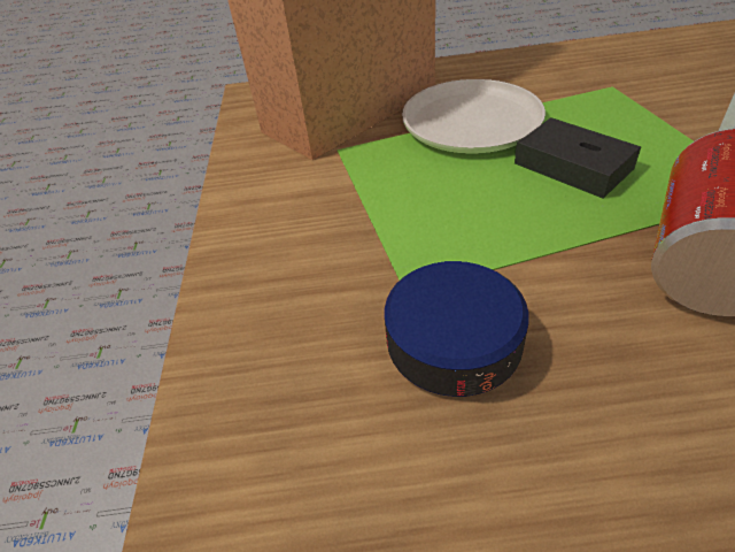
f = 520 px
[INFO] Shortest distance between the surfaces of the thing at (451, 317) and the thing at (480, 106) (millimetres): 163
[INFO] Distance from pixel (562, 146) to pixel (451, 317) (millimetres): 222
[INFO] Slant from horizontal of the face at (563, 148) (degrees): 0
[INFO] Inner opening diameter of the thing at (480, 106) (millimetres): 131
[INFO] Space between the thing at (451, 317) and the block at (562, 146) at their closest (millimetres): 148
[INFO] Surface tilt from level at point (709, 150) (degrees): 36
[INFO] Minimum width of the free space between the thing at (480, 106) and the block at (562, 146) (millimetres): 5
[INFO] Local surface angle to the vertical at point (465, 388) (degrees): 0
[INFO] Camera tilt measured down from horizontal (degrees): 45
